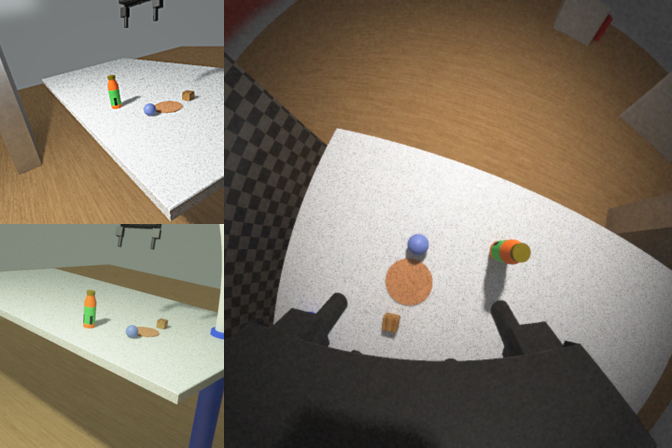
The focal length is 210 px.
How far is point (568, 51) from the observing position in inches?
50.60

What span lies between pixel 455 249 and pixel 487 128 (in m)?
0.990

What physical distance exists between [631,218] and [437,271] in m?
1.189

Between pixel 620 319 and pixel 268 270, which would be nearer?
pixel 620 319

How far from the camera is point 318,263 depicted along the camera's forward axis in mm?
410

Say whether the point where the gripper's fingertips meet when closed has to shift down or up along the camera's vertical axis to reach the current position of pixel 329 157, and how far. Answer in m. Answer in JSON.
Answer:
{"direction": "up", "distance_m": 0.227}

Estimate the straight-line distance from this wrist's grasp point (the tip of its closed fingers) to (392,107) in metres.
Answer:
1.347

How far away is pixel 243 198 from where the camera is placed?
1.190 ft

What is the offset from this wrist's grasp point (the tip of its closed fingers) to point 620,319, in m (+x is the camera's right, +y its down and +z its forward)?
(0.533, 0.221, 0.279)

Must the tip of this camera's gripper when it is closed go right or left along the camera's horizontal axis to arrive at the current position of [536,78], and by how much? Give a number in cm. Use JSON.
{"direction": "right", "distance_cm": 72.0}

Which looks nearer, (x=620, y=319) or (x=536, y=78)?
(x=620, y=319)

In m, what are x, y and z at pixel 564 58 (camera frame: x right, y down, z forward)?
(1.114, -1.522, 1.262)

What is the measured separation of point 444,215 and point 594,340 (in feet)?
1.765

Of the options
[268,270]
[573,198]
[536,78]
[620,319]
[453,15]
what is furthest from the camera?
[453,15]

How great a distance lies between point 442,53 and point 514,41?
71.7 centimetres

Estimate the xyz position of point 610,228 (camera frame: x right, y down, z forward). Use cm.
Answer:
(105.2, 2.7, 103.6)

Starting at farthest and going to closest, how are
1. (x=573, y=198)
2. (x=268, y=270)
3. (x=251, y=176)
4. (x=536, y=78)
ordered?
(x=536, y=78) → (x=573, y=198) → (x=268, y=270) → (x=251, y=176)

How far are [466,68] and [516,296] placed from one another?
59.56 inches

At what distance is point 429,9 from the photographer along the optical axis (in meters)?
1.309

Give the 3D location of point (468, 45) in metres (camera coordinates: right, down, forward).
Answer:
(0.200, -1.469, 1.236)

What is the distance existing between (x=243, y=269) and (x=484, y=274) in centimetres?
72.1

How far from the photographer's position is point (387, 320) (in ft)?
1.220

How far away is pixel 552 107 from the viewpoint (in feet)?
3.882

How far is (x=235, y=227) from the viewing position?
1.156 ft

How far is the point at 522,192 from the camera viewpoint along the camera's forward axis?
0.437 meters

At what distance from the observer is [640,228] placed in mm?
769
